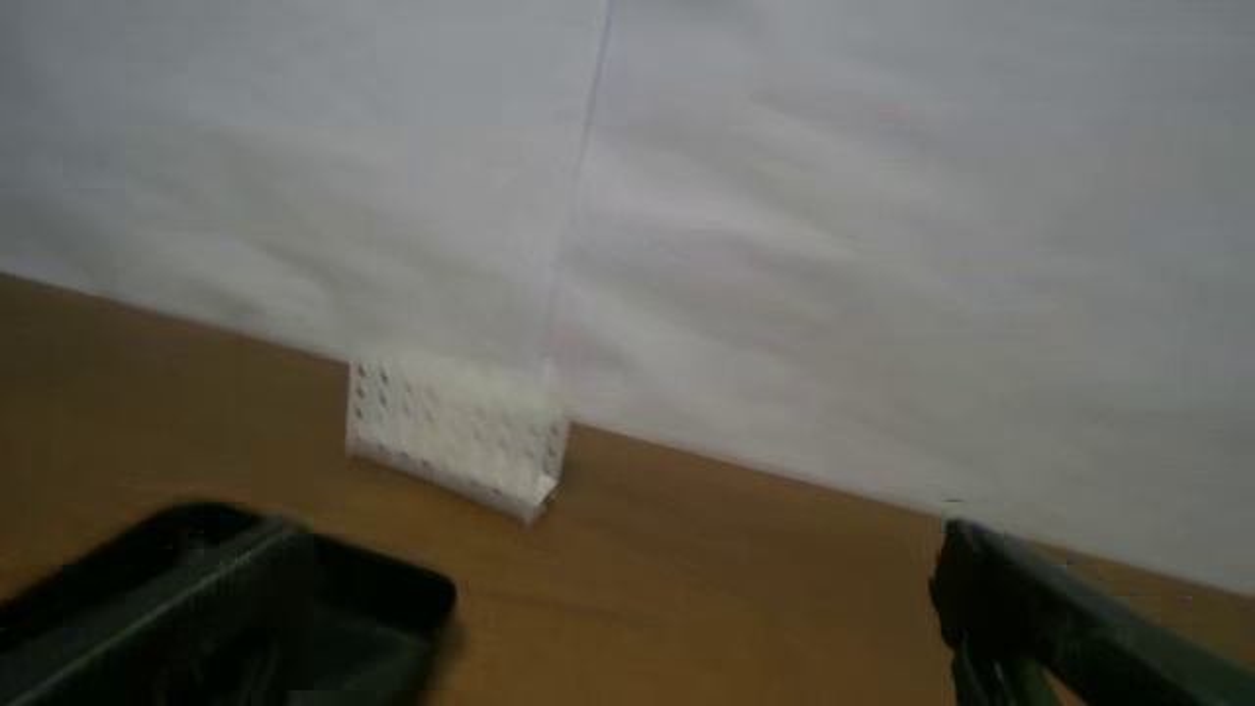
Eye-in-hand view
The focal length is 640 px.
Operator: Does the rack at pixel (455, 432) have a width larger than 6.3cm?
Robot: Yes.
Operator: To land on the tray at pixel (373, 579), should the rack at pixel (455, 432) move up or down on screen?
Robot: Down.
